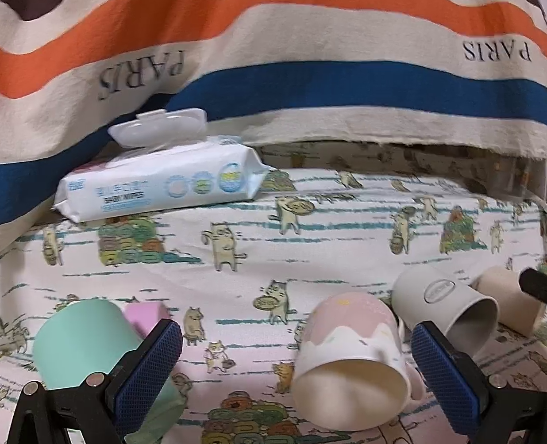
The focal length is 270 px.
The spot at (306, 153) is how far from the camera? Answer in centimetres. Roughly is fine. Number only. 41
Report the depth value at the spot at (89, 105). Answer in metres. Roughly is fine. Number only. 0.20
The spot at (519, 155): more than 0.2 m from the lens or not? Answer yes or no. Yes.
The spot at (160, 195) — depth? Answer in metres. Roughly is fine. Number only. 0.23
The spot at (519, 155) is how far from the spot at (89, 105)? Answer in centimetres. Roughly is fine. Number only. 53
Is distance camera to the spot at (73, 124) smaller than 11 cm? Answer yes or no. No.
